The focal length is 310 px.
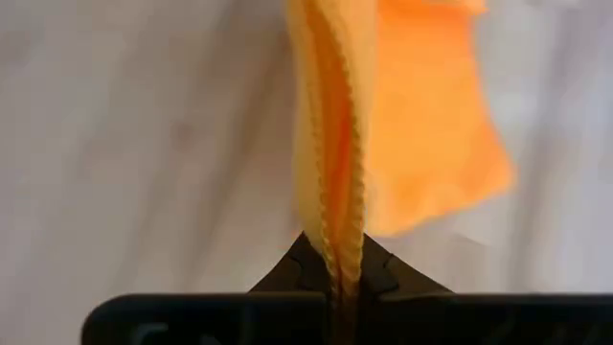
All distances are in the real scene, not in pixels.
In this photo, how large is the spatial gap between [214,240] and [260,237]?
0.099 feet

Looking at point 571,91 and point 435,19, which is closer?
point 435,19

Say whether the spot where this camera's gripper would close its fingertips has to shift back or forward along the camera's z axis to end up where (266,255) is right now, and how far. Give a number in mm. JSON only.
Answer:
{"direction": "forward", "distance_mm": 105}

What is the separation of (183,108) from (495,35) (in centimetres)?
28.5

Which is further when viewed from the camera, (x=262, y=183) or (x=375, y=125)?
(x=375, y=125)

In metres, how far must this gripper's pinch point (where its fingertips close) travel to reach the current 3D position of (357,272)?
0.038

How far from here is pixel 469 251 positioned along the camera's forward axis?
267 mm

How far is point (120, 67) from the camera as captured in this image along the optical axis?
0.194 meters

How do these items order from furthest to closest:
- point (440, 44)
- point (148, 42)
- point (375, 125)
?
1. point (440, 44)
2. point (375, 125)
3. point (148, 42)

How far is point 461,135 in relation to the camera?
0.883 ft

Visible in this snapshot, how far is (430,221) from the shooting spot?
256 mm

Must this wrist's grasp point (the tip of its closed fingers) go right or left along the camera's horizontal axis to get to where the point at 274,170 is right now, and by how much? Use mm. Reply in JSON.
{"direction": "left", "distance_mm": 32}

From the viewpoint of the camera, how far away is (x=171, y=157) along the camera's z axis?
0.200 metres

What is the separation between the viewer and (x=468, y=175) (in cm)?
27.0

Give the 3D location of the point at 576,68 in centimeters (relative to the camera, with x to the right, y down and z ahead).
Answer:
(28.1, -11.0, 32.1)

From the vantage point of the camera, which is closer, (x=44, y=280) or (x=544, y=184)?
(x=44, y=280)

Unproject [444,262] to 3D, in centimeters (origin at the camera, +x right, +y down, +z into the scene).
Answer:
(11.6, 7.3, 25.8)

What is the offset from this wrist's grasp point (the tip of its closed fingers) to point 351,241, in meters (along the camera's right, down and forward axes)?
(0.002, -0.001, -0.025)

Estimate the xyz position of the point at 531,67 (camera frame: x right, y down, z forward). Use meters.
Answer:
(0.220, -0.104, 0.301)

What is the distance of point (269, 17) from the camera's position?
225mm

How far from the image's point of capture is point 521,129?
0.293 m

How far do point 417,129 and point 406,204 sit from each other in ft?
0.202

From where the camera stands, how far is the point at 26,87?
0.179 m

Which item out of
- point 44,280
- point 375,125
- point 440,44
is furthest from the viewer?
point 440,44

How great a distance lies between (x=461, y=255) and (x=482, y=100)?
0.139 metres

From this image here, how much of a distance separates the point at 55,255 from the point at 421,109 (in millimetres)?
272

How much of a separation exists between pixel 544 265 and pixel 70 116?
0.400m
